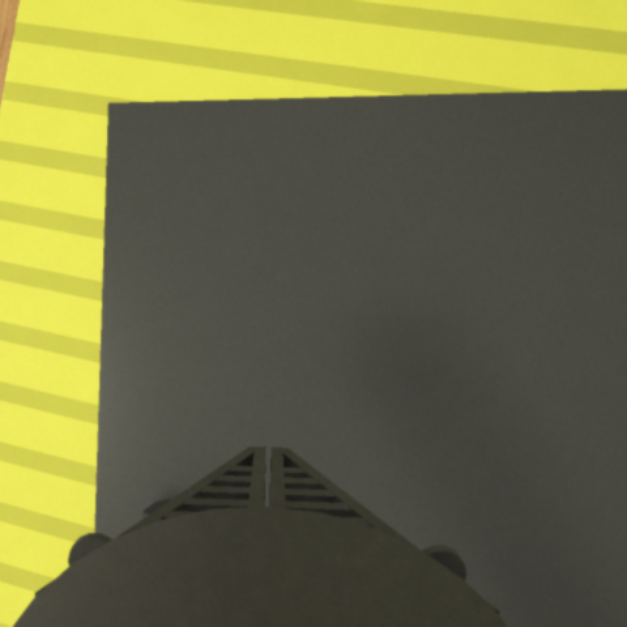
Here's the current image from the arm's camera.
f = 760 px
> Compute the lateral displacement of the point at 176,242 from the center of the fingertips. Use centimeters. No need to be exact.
left by 6
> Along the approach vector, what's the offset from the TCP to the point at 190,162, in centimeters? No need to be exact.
32
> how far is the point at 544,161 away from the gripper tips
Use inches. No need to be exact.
13
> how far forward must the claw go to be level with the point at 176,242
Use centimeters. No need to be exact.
31
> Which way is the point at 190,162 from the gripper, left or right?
left
